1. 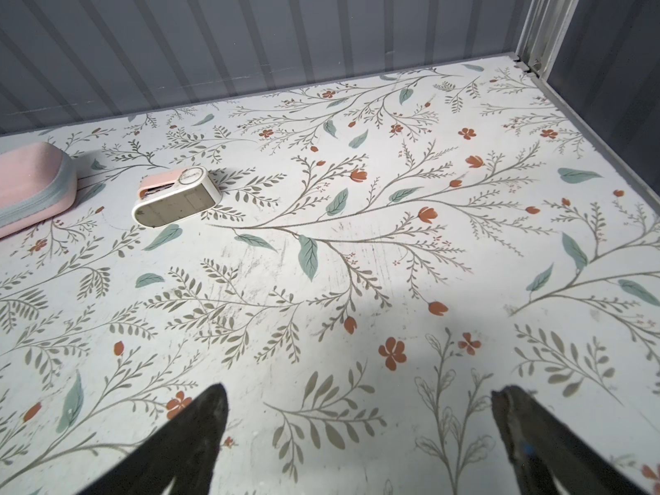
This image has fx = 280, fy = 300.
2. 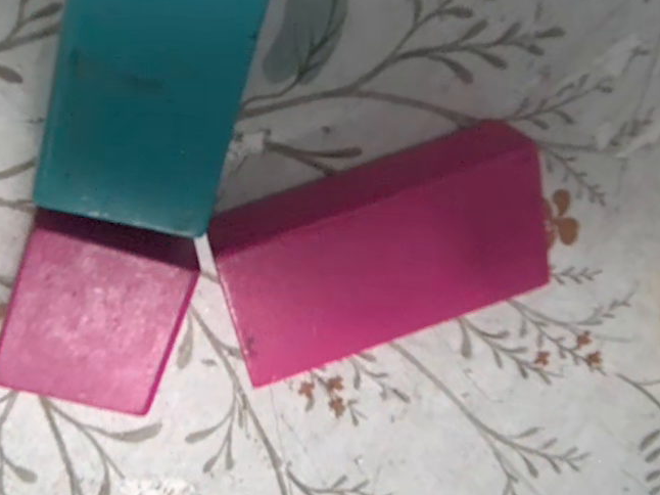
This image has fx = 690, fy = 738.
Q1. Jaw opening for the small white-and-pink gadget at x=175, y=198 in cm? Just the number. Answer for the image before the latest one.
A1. 4.0

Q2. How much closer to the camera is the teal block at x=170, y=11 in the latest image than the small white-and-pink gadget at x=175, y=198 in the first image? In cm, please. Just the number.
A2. 12.7

